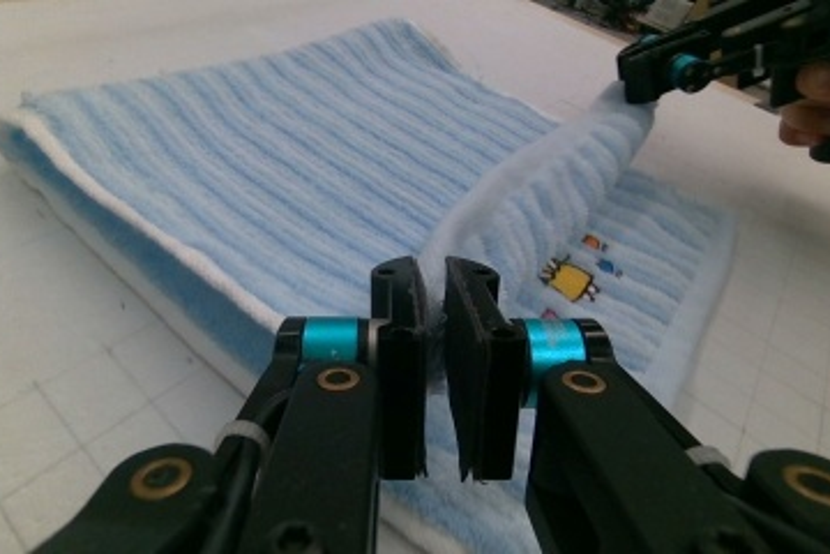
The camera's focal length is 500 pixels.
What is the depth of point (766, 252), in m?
0.271
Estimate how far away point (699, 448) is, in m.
0.063
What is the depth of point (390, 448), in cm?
8.4
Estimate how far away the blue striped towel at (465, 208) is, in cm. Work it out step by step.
Real size ≈ 33.9 cm
Edges: (40, 190), (728, 220)
Size in the image = √((728 − 40)² + (220 − 190)²) = 689 px
Distance from the camera = focal length × real size ÷ size in the image = 500 × 33.9 ÷ 689 = 24.6 cm
